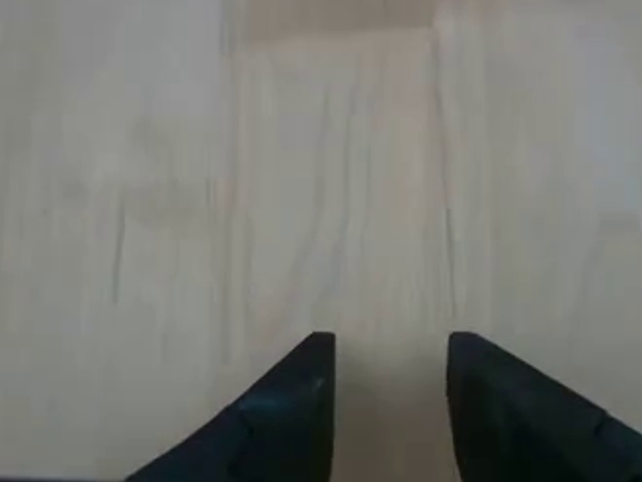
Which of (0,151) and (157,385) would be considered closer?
(157,385)

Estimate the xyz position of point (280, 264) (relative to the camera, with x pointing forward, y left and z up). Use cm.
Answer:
(12.4, 0.8, -0.5)

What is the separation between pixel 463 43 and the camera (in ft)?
0.44

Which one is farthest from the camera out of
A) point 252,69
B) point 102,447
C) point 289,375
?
point 252,69

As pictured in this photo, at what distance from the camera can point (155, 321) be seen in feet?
0.41

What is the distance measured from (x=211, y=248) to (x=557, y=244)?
0.219 feet

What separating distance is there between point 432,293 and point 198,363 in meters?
0.05

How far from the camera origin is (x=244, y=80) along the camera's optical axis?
5.40 inches

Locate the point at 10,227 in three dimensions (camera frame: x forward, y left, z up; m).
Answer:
(0.134, 0.066, 0.003)

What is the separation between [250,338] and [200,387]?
0.043 feet

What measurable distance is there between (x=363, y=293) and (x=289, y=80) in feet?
0.16

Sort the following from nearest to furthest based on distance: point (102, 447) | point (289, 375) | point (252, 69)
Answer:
point (289, 375) < point (102, 447) < point (252, 69)

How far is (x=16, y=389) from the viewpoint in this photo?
0.12 metres

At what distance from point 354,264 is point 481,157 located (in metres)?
0.03

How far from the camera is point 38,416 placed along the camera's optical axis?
12.1 centimetres

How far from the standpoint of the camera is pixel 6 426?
4.76 inches

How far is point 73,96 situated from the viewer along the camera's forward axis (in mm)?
142

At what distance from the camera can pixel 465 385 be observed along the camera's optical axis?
8.9cm

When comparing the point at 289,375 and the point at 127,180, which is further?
the point at 127,180

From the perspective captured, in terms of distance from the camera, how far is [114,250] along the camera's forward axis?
129 mm

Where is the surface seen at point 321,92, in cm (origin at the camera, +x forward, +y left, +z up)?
(13.4, 0.0, 3.1)

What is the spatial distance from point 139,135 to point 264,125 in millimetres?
27

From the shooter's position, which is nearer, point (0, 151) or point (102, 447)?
point (102, 447)
